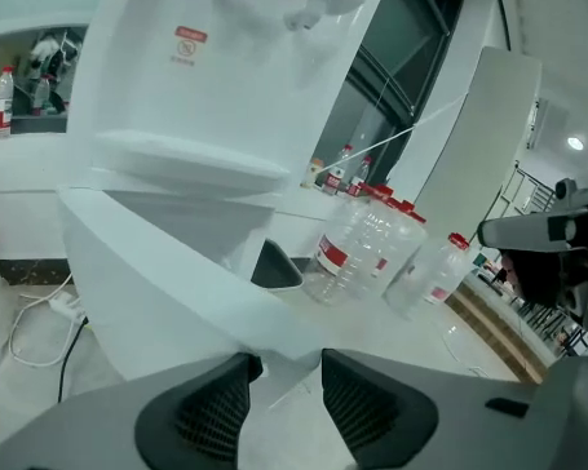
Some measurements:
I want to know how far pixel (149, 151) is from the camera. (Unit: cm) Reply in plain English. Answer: 16.2 centimetres from the camera.
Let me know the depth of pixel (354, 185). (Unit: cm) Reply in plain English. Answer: Close to 89.5 centimetres.
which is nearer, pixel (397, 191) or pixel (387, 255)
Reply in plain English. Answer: Pixel (387, 255) is nearer.
